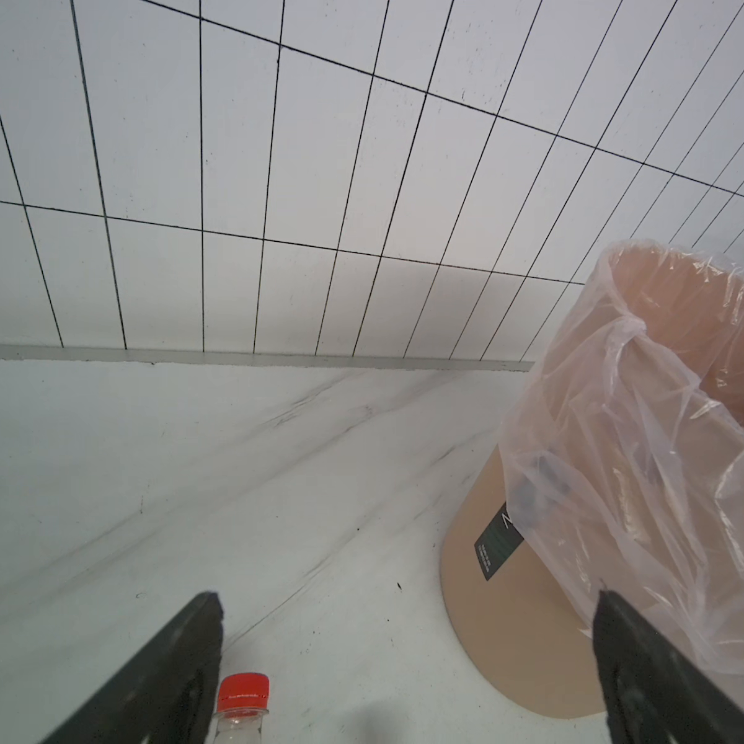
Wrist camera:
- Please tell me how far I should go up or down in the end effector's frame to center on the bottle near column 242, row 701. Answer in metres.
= down 0.184
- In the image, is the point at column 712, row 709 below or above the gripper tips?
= Below
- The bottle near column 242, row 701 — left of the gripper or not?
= Yes
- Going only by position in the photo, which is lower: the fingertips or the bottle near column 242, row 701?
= The bottle near column 242, row 701
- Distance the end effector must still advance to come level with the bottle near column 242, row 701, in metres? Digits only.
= 0.074
